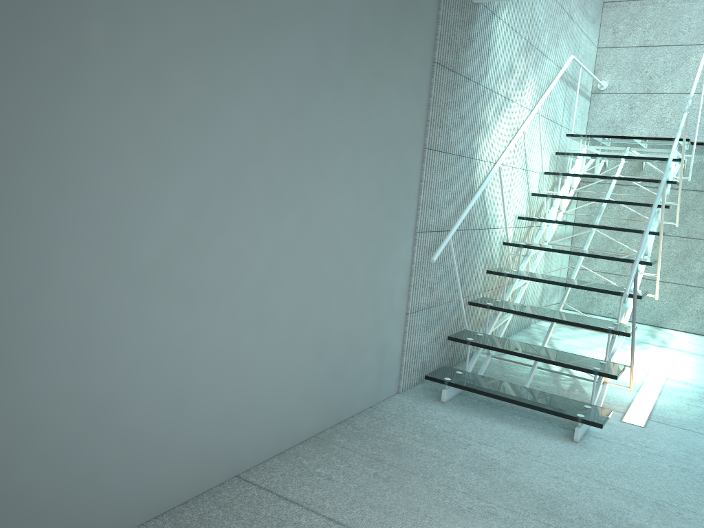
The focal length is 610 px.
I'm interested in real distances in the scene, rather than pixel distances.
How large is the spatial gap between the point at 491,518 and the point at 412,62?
6.10ft

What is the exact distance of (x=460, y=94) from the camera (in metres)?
3.16

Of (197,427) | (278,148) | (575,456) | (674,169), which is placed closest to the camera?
(197,427)

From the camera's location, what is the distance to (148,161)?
1591mm

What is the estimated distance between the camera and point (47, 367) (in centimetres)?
143

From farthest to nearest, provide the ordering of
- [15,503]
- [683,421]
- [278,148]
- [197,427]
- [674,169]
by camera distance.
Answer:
[674,169] > [683,421] > [278,148] > [197,427] > [15,503]

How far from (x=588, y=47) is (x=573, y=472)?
13.4 feet

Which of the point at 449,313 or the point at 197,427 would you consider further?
the point at 449,313

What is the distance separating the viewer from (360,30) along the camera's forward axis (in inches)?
91.9

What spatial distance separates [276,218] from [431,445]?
3.73 feet

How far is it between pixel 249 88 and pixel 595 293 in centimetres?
464

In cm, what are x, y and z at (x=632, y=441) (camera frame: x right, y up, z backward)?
(124, -88, -270)

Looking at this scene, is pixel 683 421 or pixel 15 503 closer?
pixel 15 503

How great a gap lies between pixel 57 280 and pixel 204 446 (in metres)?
0.77

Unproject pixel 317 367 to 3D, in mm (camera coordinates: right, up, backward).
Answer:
(-137, -490, -2398)

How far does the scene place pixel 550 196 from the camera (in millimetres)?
4027

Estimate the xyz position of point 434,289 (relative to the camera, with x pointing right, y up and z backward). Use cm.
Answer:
(43, -24, -321)

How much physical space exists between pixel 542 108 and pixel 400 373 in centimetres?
240

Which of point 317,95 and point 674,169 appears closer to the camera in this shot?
point 317,95

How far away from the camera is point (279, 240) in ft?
6.86

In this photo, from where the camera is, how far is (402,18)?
8.48ft

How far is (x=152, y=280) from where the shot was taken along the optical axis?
1658 millimetres

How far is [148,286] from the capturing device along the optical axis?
1648 mm
